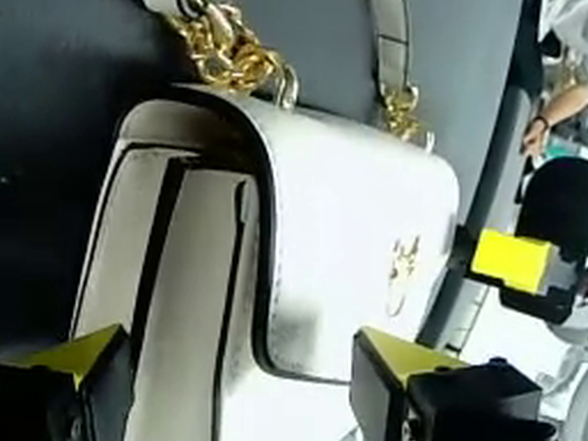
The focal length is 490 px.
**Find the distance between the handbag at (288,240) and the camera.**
Roughly 0.11 m from the viewpoint.

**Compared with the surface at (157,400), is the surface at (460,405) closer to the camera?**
yep

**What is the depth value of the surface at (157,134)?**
The surface at (157,134) sits about 0.11 m away.

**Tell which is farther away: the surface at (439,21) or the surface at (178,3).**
That would be the surface at (439,21).

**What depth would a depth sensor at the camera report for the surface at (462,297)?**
It's roughly 1.18 m from the lens.

